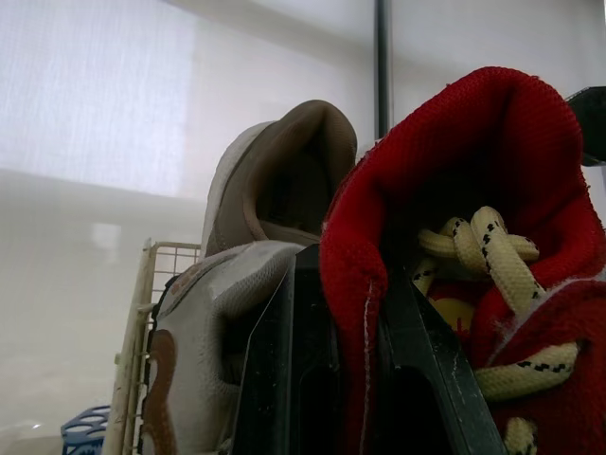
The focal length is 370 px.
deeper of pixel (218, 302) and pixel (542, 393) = Pixel (218, 302).
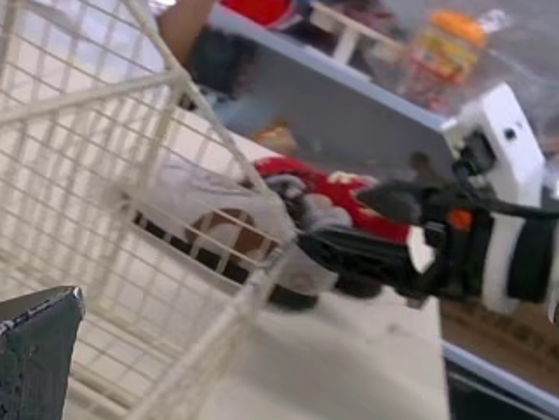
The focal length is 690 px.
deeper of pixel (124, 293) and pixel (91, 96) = Pixel (124, 293).
